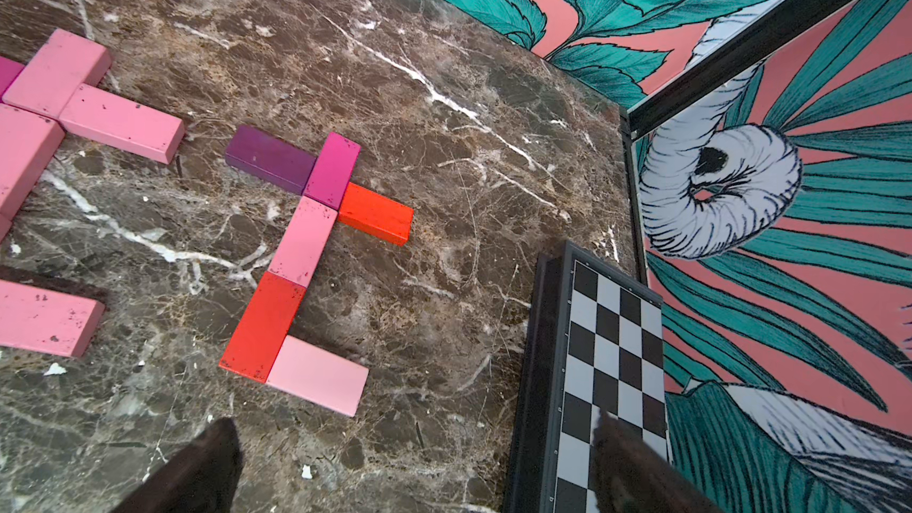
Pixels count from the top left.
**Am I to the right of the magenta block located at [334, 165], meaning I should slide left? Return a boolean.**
True

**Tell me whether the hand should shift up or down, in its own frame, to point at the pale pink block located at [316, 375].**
down

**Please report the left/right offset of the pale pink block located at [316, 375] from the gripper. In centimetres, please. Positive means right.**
-6.5

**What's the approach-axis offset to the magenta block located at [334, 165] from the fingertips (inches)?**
8.7

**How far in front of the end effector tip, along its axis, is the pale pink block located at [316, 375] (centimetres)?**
10.8

